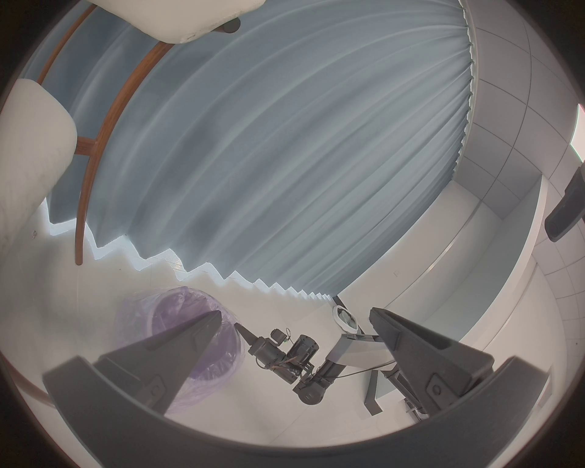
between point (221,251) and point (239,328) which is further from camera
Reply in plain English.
My answer is point (221,251).

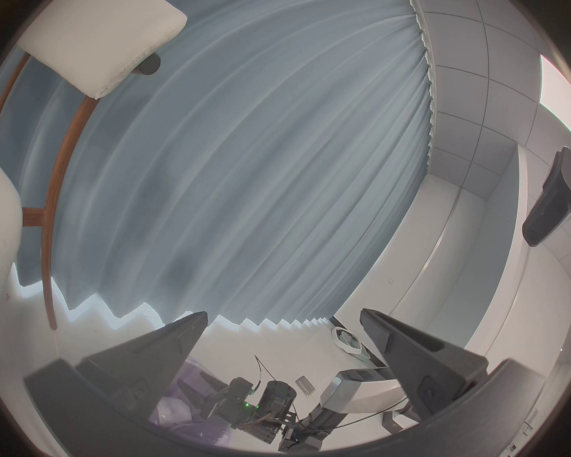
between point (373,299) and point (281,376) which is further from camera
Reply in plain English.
My answer is point (373,299).

